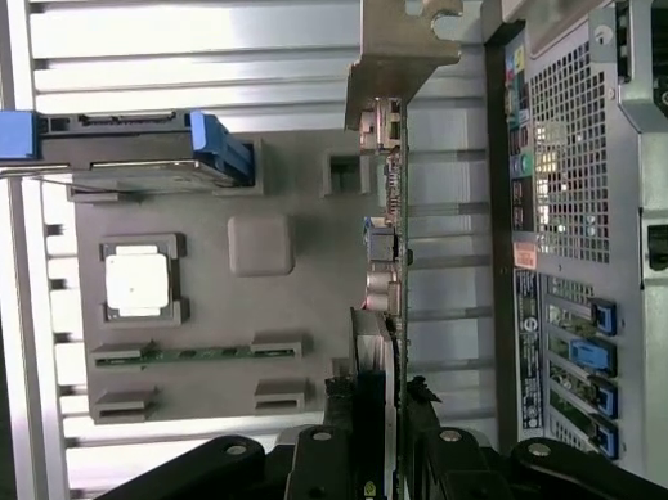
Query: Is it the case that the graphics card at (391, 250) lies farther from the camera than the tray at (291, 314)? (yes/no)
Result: No.
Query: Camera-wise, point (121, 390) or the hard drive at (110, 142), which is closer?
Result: The hard drive at (110, 142).
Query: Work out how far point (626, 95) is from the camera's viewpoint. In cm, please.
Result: About 22.3 centimeters.
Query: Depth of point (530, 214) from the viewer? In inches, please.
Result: About 13.0 inches.
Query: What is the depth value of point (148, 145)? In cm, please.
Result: About 21.9 centimeters.
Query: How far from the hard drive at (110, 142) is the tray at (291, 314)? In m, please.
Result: About 0.196 meters.
